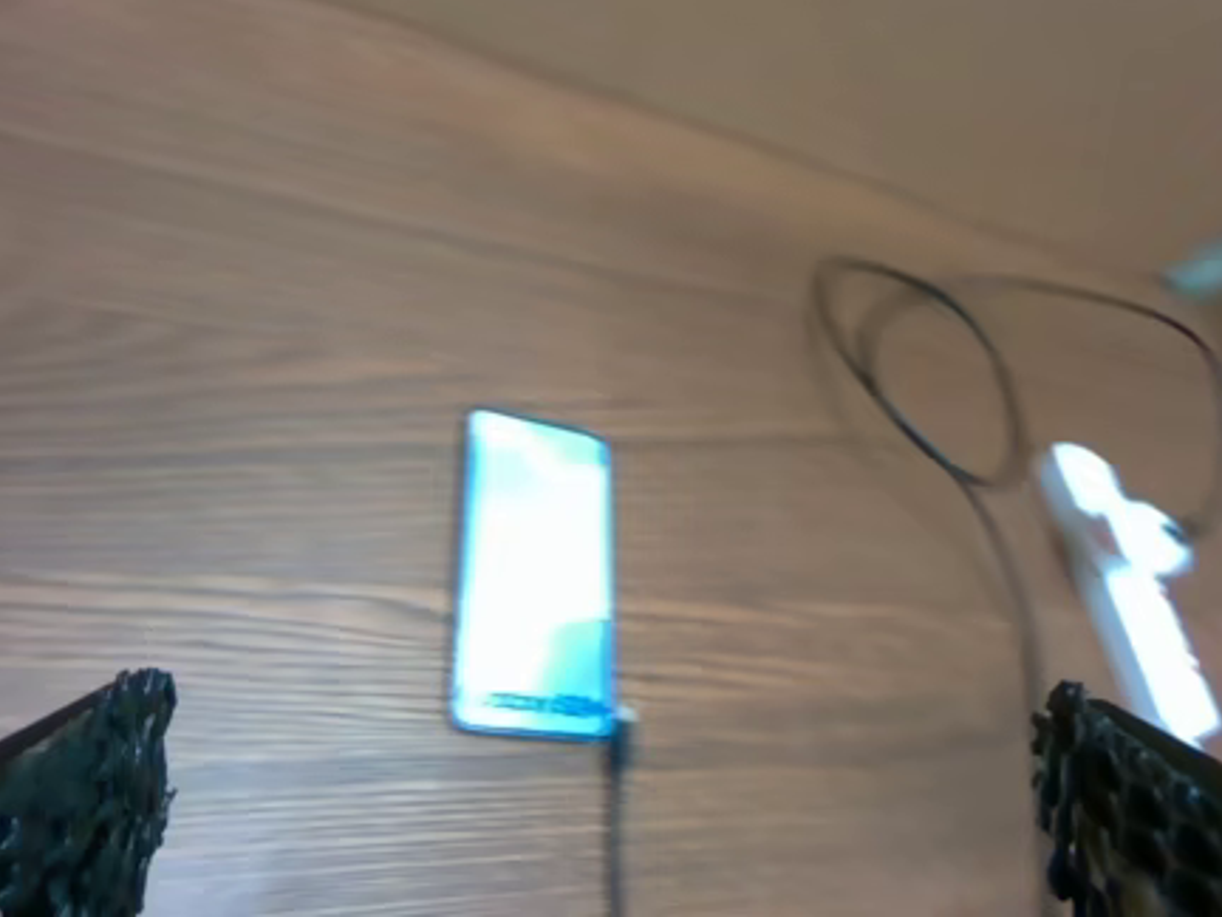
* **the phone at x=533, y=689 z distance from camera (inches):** 16.1
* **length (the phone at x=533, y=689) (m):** 0.155
